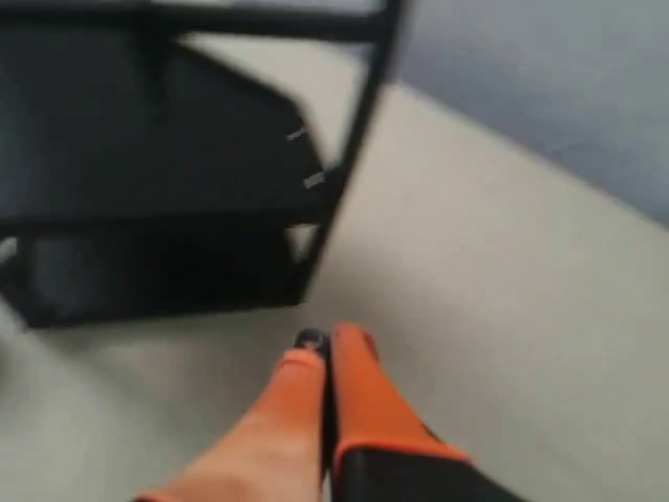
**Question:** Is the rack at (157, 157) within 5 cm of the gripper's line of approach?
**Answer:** No.

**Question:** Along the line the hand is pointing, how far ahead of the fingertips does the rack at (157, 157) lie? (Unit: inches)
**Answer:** 9.1 in.

